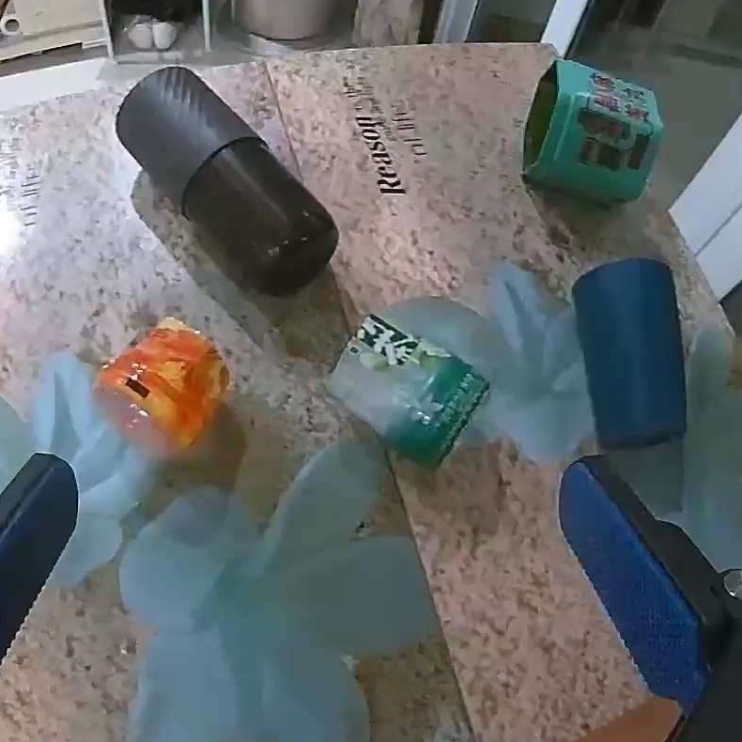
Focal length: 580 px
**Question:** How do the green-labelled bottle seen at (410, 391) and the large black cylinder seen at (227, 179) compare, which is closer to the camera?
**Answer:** The green-labelled bottle

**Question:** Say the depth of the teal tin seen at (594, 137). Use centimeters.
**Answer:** 38.6 cm

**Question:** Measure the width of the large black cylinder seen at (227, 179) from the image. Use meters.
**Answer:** 0.071 m

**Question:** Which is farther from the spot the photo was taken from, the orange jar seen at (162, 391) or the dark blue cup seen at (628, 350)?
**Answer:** The dark blue cup

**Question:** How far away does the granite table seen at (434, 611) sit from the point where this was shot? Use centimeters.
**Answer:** 29.3 cm

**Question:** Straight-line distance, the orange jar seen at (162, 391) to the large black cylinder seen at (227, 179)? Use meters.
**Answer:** 0.139 m

